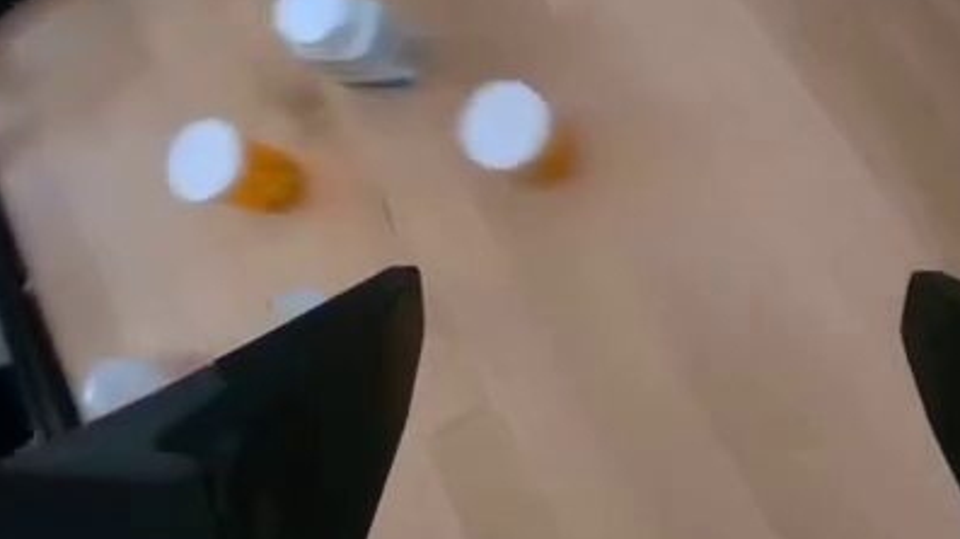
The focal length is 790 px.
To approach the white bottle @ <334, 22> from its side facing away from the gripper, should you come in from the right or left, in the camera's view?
Left
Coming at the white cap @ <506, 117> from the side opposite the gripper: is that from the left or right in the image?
Left
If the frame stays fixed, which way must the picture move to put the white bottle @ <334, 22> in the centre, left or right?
Right
